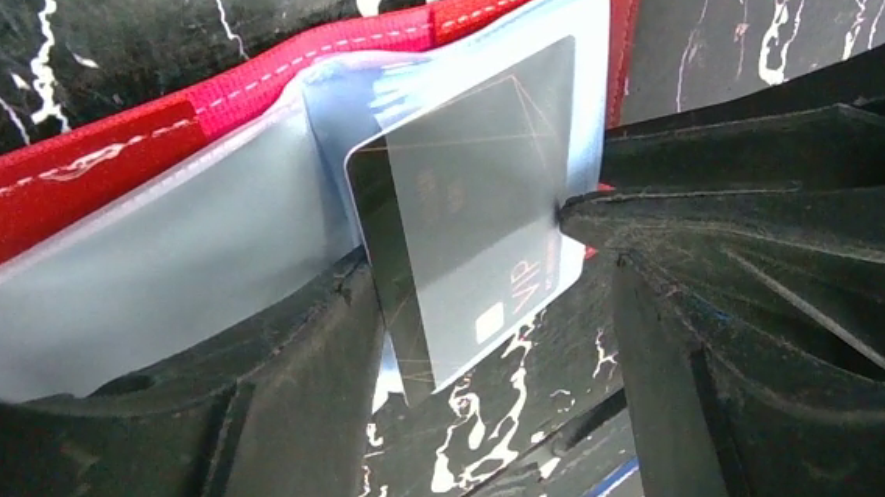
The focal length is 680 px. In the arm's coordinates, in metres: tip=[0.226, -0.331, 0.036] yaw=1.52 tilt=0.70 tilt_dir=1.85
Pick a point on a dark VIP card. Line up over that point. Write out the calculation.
Dark VIP card: pixel (458, 179)
Spot straight below the gripper: (486, 249)
Error right in the picture ≈ -0.006 m
Error up in the picture ≈ 0.024 m
Picture right, in the arm's axes = (cos(yaw), sin(yaw)) = (cos(1.52), sin(1.52)) = (0.051, 0.999)
Picture up, in the arm's axes = (-sin(yaw), cos(yaw)) = (-0.999, 0.051)
Move = error right · picture right + error up · picture up = -0.006 · (0.051, 0.999) + 0.024 · (-0.999, 0.051) = (-0.024, -0.005) m
New position = tip + move = (0.226, -0.331) + (-0.024, -0.005) = (0.202, -0.336) m
Length of the move = √((-0.024)² + (-0.005)²) = 0.025 m
Lined up before the move (within 0.02 m)? 0.025 ≥ 0.02, so no
